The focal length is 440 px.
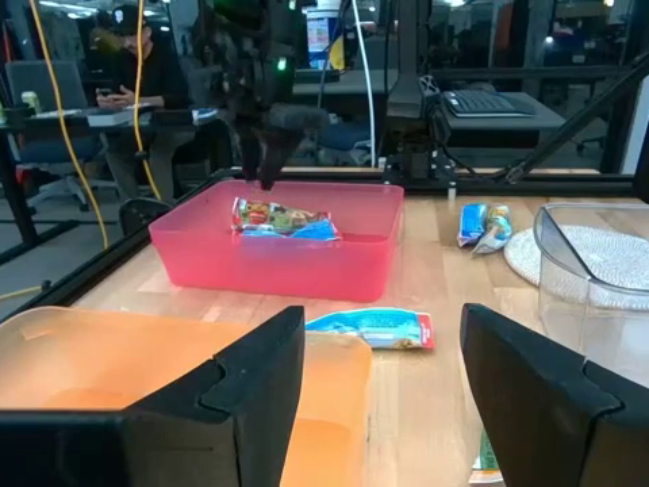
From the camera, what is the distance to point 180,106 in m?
2.30

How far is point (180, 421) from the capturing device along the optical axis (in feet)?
0.14

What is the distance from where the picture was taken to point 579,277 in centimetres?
30.0

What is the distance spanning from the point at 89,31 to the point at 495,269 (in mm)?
3078

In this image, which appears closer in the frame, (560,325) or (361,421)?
(361,421)

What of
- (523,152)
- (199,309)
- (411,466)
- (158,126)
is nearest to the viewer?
(411,466)

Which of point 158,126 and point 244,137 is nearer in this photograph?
point 244,137

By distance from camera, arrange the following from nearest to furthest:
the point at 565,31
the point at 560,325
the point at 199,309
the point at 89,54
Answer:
the point at 560,325
the point at 199,309
the point at 89,54
the point at 565,31

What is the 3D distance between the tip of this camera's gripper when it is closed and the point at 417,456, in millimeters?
197

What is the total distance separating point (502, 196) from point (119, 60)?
2495 mm

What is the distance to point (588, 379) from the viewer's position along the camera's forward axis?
0.06 metres

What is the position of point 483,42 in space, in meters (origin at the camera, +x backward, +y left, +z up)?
(-3.148, -1.162, 1.466)

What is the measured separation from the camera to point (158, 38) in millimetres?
2282

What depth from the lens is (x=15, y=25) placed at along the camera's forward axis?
2.90 m

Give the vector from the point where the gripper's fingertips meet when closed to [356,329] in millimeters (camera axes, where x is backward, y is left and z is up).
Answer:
(-251, -12, -51)

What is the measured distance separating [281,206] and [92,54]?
2.61 meters

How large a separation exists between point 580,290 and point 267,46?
359mm

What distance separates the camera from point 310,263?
43.6cm

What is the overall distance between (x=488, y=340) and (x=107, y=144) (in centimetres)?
232.3

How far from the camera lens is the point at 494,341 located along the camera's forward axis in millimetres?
85

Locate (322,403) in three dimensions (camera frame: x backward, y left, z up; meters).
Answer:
(-0.295, 0.001, -0.108)

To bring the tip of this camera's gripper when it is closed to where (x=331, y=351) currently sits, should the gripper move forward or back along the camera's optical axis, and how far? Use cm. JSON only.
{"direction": "forward", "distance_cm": 16.7}

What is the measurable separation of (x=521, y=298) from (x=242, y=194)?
0.38m

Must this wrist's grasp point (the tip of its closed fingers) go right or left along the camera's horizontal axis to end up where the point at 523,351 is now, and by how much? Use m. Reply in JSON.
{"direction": "right", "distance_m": 0.021}

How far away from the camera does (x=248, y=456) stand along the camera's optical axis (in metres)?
0.06

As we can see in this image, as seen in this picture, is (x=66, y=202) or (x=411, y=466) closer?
(x=411, y=466)

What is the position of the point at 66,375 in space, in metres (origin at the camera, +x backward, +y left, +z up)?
(-0.340, 0.197, -0.101)
